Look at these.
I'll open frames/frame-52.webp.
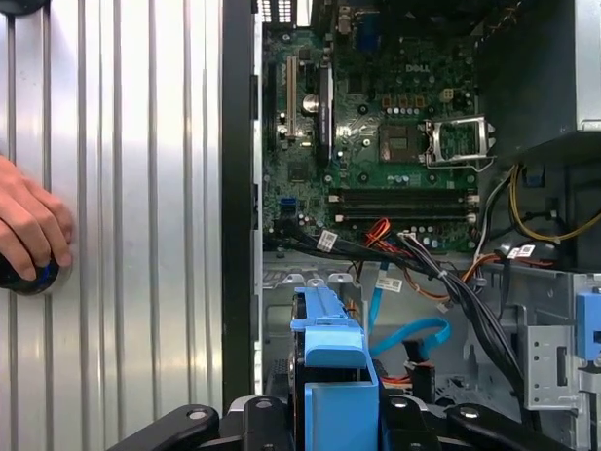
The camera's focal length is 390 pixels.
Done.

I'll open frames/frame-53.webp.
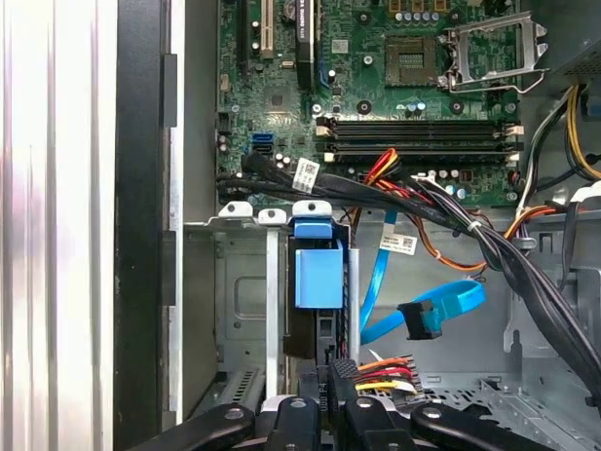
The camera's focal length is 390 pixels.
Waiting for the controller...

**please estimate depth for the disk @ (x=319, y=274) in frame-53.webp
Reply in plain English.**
17.3 centimetres or so.

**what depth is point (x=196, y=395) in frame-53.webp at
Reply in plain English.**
Maybe 24.9 centimetres.

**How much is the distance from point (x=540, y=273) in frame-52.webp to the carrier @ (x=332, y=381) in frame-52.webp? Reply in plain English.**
~26.5 centimetres

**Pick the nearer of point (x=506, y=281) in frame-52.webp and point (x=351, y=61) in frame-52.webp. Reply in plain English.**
The nearer one is point (x=506, y=281) in frame-52.webp.

